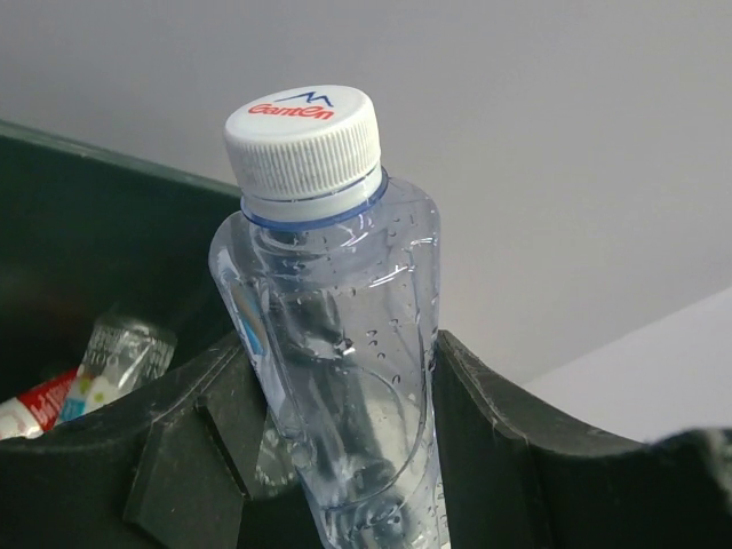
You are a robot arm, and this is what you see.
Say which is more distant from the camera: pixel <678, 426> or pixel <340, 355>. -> Pixel <678, 426>.
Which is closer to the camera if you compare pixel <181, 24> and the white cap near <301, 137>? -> The white cap near <301, 137>.
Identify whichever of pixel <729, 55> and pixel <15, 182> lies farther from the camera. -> Pixel <729, 55>.
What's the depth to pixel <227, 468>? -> 10.7 cm.
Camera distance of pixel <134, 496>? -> 6.6 cm.
